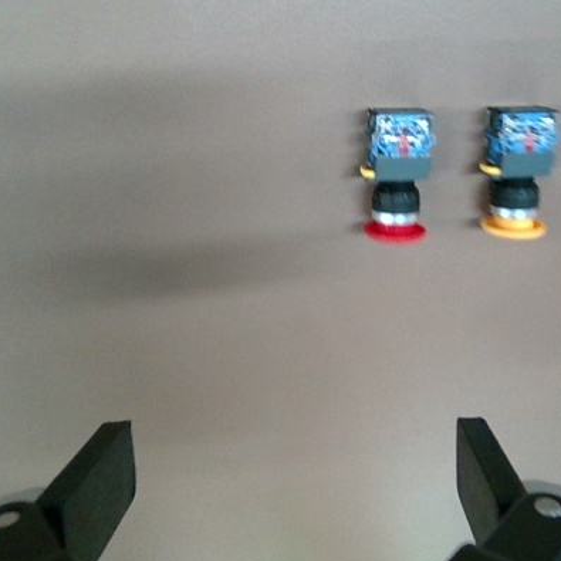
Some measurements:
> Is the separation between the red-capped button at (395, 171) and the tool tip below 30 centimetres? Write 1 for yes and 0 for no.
1
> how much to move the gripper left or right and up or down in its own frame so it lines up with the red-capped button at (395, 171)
0.048 metres right, 0.075 metres up
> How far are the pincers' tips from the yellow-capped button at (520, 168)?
0.217 metres
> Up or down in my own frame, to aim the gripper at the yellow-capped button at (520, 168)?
up
